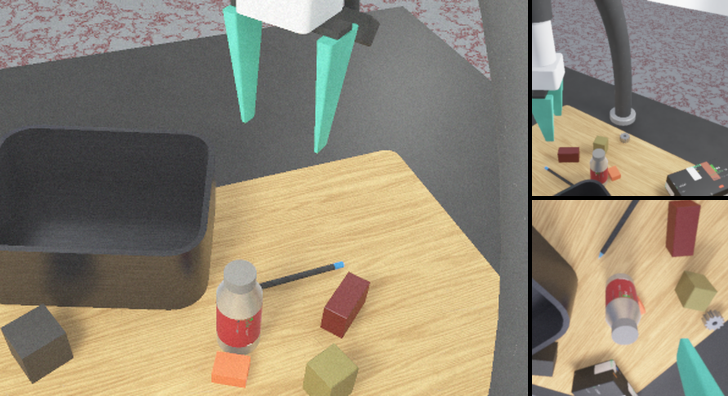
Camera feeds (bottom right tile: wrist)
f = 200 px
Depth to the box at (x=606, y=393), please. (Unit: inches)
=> 15.2
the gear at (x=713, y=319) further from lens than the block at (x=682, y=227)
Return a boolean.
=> true
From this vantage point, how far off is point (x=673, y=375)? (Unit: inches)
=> 18.0
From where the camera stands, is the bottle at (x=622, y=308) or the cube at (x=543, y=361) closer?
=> bottle
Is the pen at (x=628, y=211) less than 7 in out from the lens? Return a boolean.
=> false
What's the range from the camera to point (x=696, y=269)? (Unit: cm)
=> 30.5
